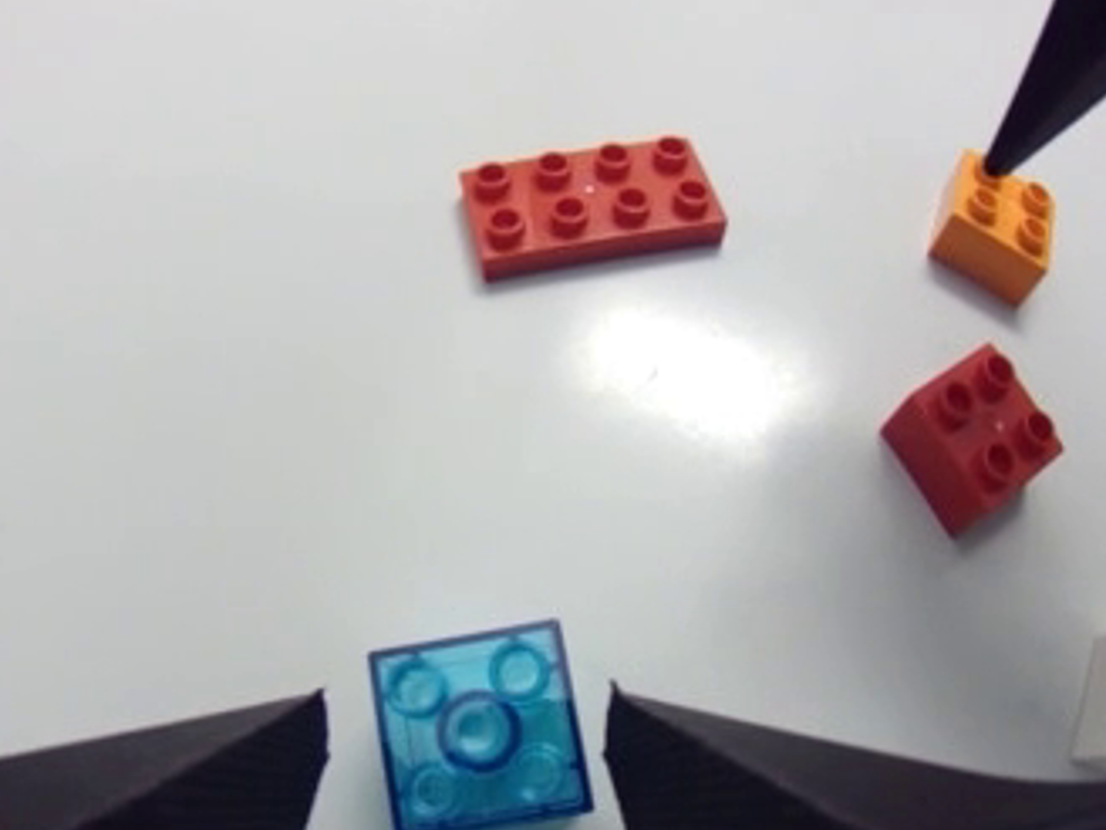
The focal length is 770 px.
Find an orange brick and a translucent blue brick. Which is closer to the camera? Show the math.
Orange brick: pixel (986, 241), depth ≈ 15.7 cm
Translucent blue brick: pixel (477, 720), depth ≈ 11.4 cm
Comparison: 11.4 < 15.7
Closer to the camera: translucent blue brick
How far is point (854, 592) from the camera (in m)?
0.150
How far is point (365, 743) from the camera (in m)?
0.153
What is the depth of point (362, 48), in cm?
22.1
